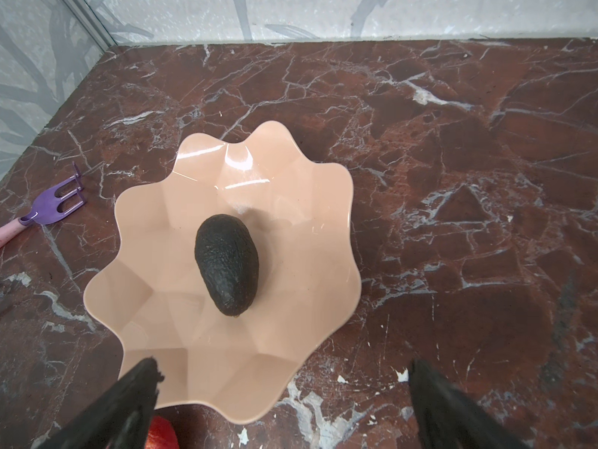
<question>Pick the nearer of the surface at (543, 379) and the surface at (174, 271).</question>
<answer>The surface at (543, 379)</answer>
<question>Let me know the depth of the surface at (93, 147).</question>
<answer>16.1 in</answer>
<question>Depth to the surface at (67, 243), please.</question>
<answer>13.1 in</answer>
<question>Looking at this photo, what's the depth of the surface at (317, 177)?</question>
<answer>9.5 in</answer>
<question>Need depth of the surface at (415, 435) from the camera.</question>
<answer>7.7 in</answer>
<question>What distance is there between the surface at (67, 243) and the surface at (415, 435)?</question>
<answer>17.9 in</answer>
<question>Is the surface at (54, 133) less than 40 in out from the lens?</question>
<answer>Yes</answer>
